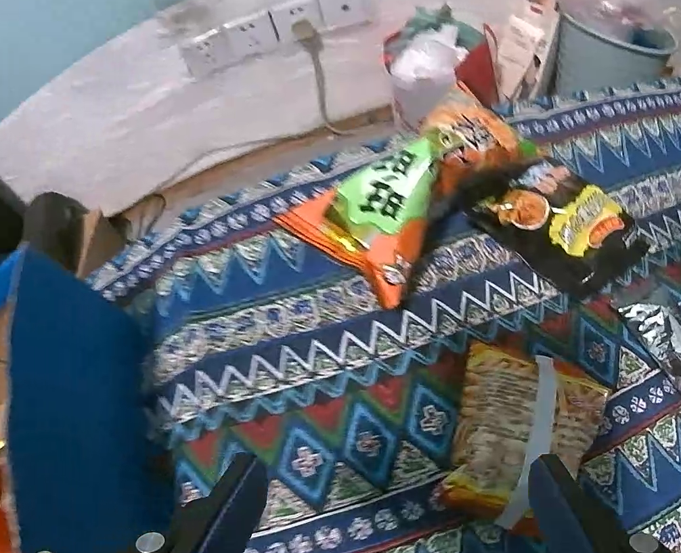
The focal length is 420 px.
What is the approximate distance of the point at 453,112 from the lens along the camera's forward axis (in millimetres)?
228

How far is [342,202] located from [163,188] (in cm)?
80.4

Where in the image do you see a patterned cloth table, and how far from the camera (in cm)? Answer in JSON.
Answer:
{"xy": [330, 325], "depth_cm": 24.1}

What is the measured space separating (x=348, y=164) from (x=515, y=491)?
230 mm

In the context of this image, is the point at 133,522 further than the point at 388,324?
No

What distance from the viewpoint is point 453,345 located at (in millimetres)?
226

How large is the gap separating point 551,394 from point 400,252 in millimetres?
106

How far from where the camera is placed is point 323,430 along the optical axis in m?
0.208

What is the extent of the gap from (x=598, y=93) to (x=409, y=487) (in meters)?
0.342

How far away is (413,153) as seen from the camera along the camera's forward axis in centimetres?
21.4

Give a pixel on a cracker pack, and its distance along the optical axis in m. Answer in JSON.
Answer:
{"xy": [513, 433], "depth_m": 0.163}

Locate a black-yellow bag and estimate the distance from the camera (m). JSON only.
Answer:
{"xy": [560, 215], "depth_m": 0.215}

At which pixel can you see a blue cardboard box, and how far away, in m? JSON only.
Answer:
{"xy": [60, 406], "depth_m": 0.164}

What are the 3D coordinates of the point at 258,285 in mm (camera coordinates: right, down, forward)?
(-52, 5, 261)

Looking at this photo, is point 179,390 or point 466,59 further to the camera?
point 466,59

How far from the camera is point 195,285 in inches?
10.28

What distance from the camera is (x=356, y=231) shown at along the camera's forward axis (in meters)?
0.226

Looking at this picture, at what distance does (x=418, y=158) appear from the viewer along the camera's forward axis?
212 mm

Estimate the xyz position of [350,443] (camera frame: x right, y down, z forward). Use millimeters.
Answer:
(4, 86, 203)

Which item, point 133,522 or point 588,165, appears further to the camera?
point 588,165

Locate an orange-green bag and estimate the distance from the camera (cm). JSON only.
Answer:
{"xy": [378, 208], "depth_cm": 22.0}

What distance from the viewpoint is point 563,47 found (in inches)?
24.71
